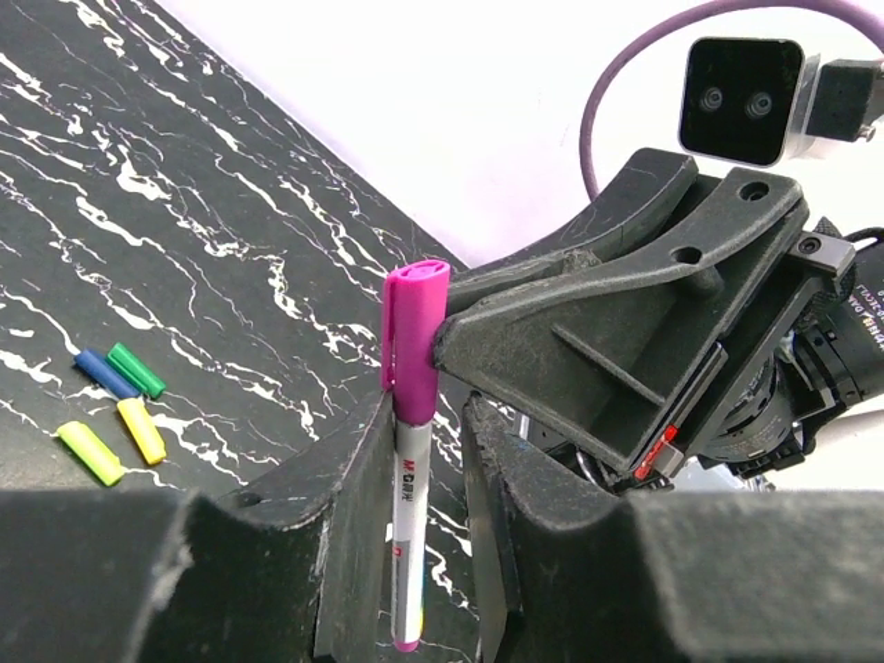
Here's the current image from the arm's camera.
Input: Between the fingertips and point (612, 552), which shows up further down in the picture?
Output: Point (612, 552)
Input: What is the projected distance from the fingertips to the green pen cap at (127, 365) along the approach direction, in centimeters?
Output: 12.0 centimeters
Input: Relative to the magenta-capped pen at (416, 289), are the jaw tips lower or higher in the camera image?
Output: Lower
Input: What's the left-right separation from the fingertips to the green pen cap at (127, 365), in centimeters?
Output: Left by 19.0 centimeters
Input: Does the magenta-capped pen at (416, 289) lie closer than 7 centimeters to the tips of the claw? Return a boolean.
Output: True
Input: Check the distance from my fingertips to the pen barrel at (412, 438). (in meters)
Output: 0.013 meters
